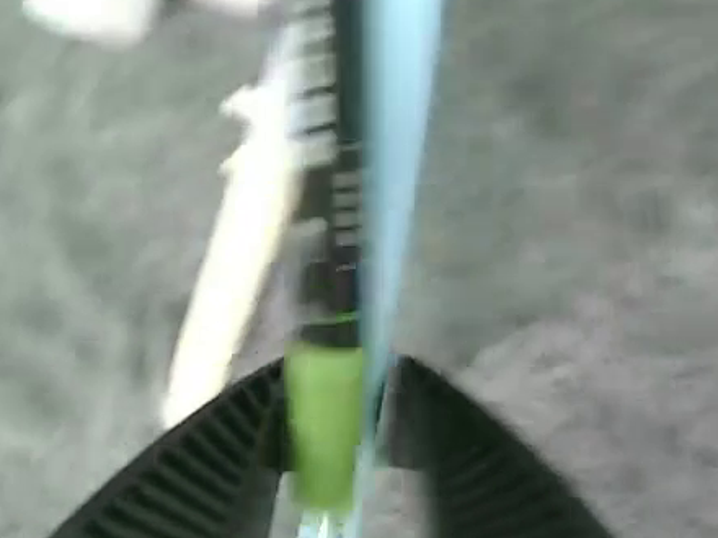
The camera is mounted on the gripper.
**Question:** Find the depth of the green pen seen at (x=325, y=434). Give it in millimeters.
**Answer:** ~120 millimeters.

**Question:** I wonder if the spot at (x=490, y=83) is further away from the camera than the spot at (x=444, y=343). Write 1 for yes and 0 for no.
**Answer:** 0

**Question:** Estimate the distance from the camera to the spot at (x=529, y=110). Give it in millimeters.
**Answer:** ~143 millimeters.

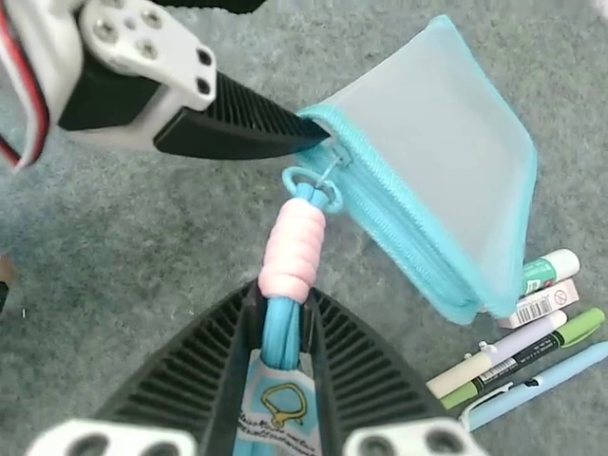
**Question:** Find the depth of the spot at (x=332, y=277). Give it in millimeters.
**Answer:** ~283 millimeters.

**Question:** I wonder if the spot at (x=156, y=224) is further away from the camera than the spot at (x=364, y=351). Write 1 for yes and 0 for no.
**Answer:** 1

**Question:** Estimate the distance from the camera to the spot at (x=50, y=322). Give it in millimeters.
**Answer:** ~247 millimeters.

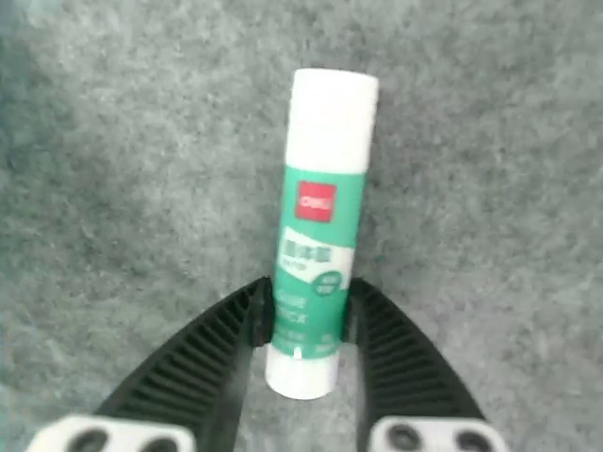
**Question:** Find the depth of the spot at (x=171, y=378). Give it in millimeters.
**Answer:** ~88 millimeters.

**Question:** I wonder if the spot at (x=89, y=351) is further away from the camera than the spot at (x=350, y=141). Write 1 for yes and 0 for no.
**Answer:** 1

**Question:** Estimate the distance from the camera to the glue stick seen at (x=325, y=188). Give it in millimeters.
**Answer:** ~105 millimeters.

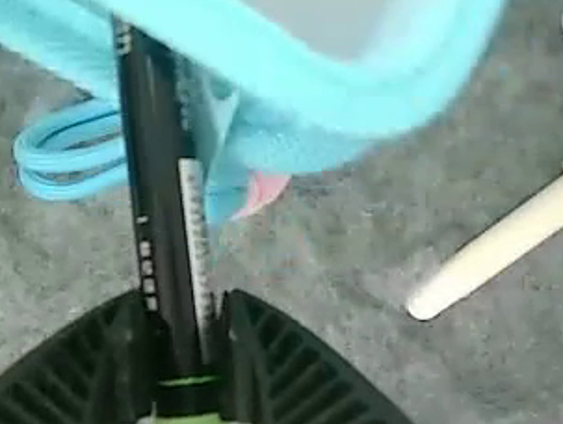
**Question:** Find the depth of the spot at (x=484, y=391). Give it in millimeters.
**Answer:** ~274 millimeters.

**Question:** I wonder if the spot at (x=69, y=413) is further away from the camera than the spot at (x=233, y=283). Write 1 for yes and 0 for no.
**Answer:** 0

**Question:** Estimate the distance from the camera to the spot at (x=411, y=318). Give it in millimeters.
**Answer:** ~267 millimeters.

